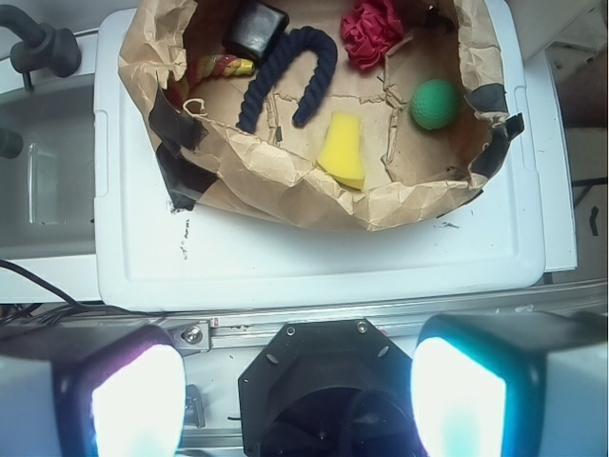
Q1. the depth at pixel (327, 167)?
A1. 10.3 inches.

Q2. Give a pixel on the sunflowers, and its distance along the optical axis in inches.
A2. Sunflowers not visible.

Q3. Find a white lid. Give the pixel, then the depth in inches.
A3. (285, 258), 10.9 inches

